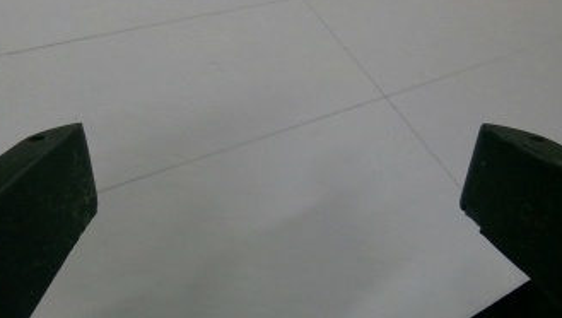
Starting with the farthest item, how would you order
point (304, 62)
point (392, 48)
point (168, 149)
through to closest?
point (392, 48) > point (304, 62) > point (168, 149)

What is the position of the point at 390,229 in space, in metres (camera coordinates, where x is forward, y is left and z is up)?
(0.164, -0.047, -0.031)

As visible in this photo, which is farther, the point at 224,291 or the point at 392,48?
the point at 392,48

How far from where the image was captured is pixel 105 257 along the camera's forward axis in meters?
0.134

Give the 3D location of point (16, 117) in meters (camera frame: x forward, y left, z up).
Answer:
(0.158, 0.119, 0.019)

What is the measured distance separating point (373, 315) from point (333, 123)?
0.301 feet

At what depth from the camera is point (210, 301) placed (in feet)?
0.434

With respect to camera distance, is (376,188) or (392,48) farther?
(392,48)

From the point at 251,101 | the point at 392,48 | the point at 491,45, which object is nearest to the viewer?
the point at 251,101

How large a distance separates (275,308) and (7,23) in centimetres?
19.8

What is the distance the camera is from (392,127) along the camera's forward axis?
19.7cm

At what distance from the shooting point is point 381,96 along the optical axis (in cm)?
20.8

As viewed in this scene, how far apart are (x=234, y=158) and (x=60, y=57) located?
0.344 feet

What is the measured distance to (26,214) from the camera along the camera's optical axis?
63mm

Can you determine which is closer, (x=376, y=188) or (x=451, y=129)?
(x=376, y=188)

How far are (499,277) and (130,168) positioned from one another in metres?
0.163

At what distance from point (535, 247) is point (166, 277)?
113mm

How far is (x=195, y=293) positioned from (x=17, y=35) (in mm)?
163

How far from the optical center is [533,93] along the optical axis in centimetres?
23.4

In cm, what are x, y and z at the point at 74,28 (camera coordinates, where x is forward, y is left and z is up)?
(19.4, 11.2, 7.1)

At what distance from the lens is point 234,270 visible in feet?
0.460

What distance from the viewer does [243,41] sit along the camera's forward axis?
212 millimetres

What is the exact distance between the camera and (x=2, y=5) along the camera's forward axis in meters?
0.192
